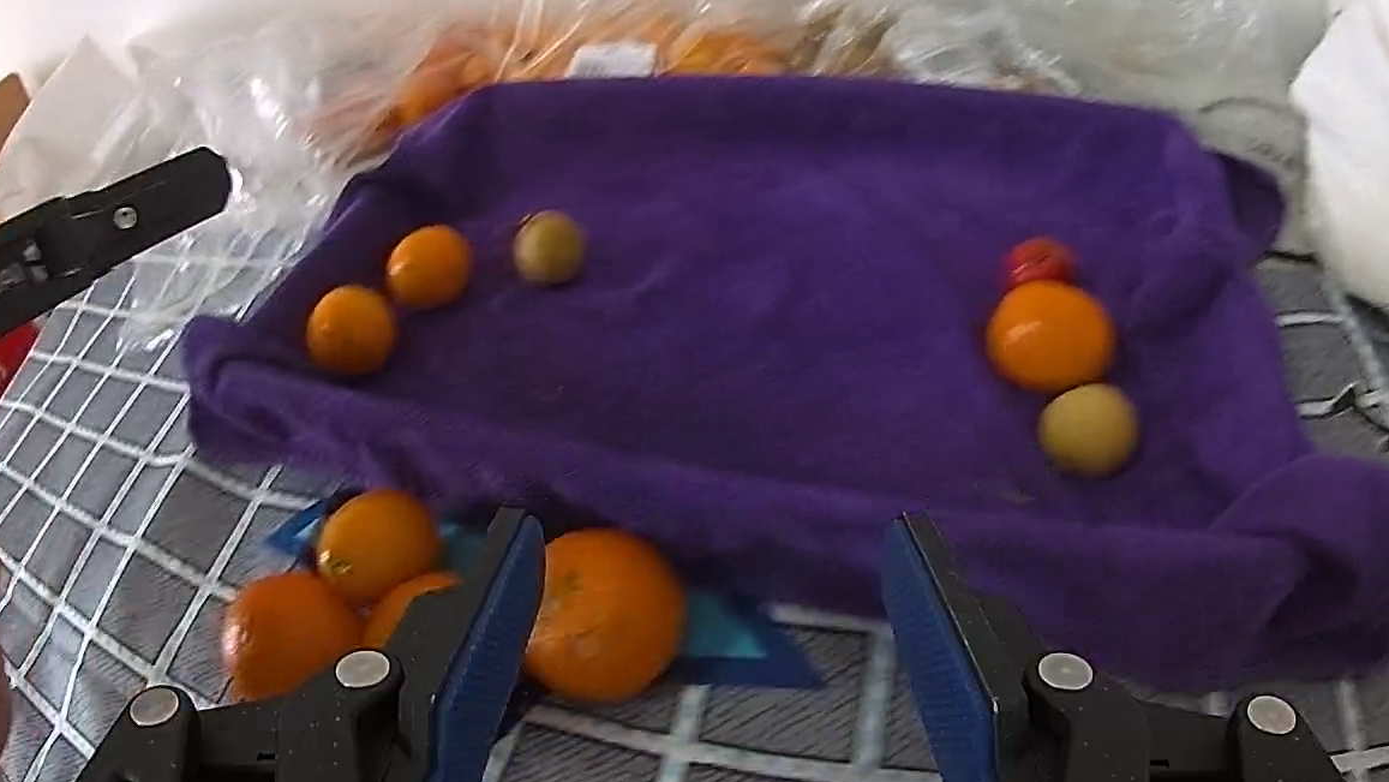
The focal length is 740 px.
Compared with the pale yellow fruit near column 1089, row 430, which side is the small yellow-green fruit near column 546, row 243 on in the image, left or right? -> Left.
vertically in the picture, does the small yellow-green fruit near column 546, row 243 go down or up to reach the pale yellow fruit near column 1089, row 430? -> Down.
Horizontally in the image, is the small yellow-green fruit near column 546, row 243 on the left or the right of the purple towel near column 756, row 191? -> Left.
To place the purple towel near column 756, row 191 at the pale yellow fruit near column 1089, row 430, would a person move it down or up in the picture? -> Down.
